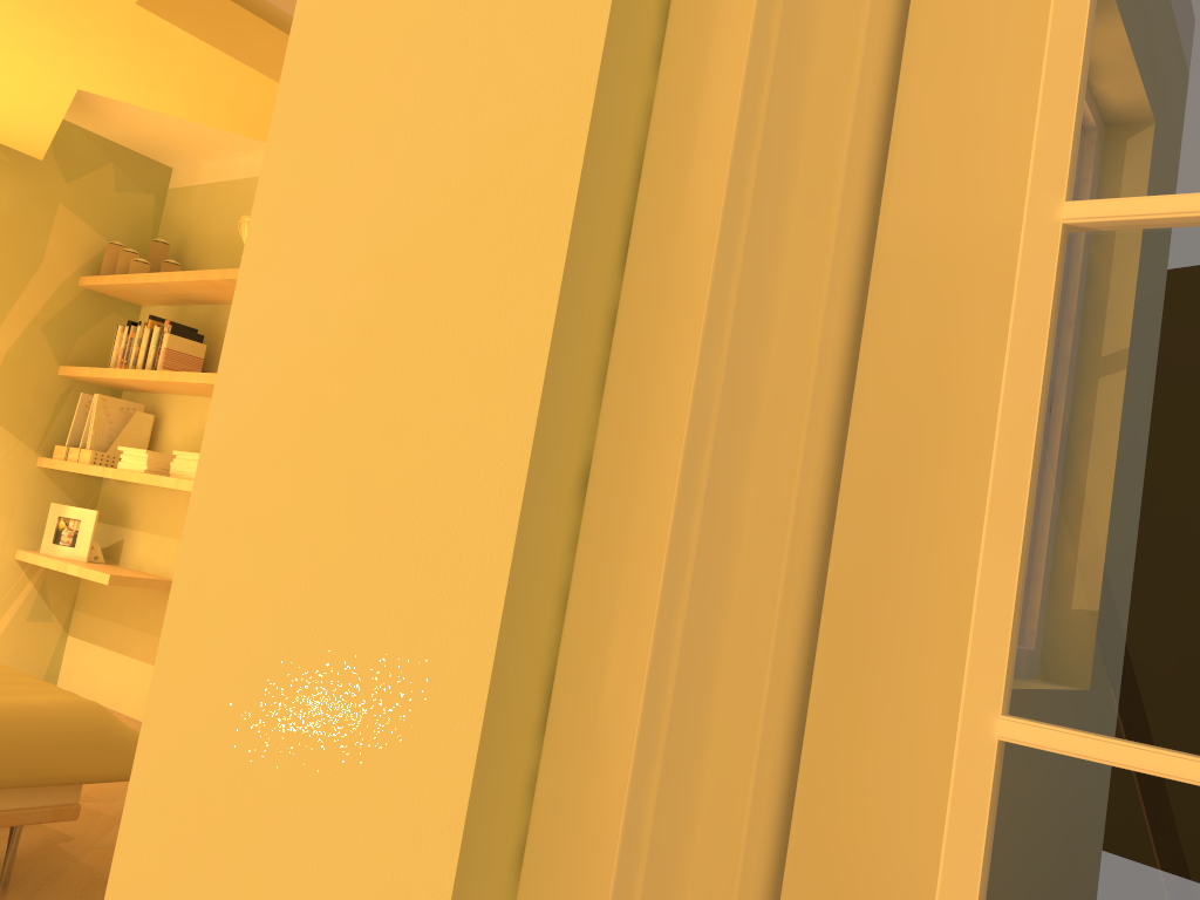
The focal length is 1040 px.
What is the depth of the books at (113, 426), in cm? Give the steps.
Edges: (81, 439), (148, 439)
Physical span ≈ 28.1 cm
Span in the image = 148 - 81 = 67 px
Distance = focal length · physical span / span in the image = 1040 · 28.1 / 67 = 436.2 cm
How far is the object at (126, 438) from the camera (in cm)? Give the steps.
Edges: (80, 463), (153, 415)
Physical span ≈ 36.5 cm
Span in the image = √((153 - 80)² + (463 - 415)²) = 87 px
Distance = focal length · physical span / span in the image = 1040 · 36.5 / 87 = 436.3 cm
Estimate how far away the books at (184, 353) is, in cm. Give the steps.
Edges: (159, 350), (203, 360)
Physical span ≈ 18.3 cm
Span in the image = √((203 - 159)² + (360 - 350)²) = 45 px
Distance = focal length · physical span / span in the image = 1040 · 18.3 / 45 = 422.9 cm
